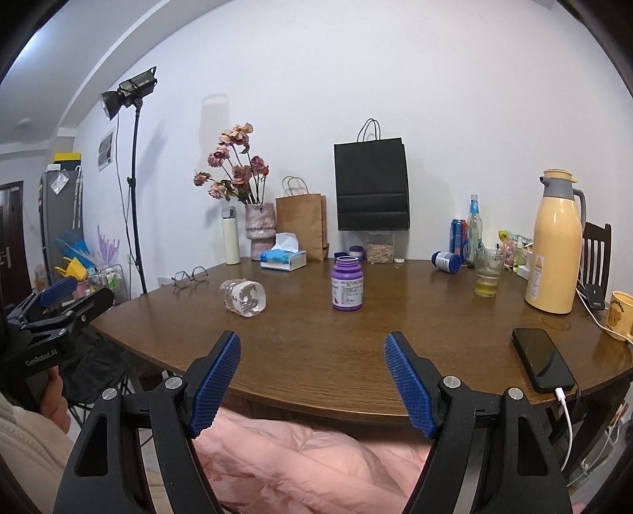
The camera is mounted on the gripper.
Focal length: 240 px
distance from camera to pixel (x=296, y=456) - 20.1 cm
estimated depth of pixel (x=311, y=263) - 92.2 cm
3D dist pixel (x=173, y=157) to pixel (x=323, y=140) - 93.2 cm
depth at pixel (x=173, y=157) - 117.5 cm
